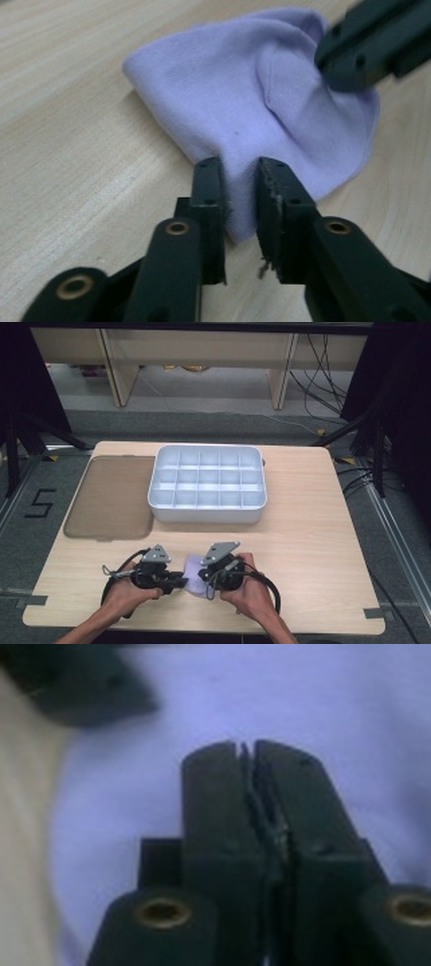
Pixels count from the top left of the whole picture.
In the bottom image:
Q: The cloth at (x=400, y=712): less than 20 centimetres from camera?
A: Yes.
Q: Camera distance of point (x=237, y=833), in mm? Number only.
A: 78
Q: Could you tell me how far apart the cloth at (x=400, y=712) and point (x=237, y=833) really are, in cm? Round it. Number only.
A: 7
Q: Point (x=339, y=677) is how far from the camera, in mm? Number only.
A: 134
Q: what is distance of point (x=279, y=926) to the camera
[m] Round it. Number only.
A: 0.08
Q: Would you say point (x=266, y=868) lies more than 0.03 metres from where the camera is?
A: Yes.
